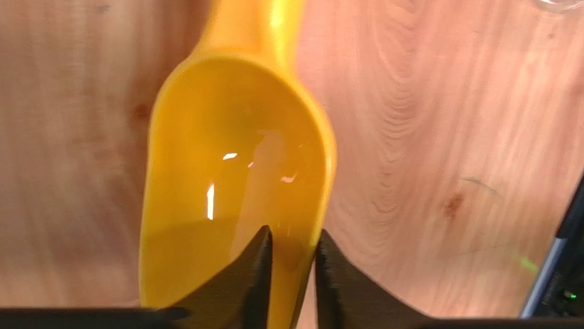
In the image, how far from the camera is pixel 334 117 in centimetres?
17.6

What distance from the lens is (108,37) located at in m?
0.130

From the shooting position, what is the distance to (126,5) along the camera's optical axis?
0.128m

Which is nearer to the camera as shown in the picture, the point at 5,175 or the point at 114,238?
the point at 5,175

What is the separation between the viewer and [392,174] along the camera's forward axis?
20.2 cm

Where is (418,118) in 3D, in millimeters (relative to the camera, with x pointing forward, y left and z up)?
(195, -61, 22)

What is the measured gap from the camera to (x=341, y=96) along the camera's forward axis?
17.2 cm

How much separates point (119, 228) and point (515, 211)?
0.787ft

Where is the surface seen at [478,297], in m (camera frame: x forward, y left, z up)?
(0.290, -0.139, -0.098)

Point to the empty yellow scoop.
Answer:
(238, 149)

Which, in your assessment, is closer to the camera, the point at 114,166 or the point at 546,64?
the point at 114,166

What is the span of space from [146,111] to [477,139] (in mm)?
168

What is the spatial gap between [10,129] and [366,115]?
0.440 ft

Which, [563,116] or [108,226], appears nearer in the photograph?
[108,226]

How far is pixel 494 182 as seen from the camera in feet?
0.783

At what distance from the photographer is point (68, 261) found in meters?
0.154

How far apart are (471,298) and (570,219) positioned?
9.5 centimetres

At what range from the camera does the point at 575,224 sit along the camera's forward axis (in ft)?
0.973
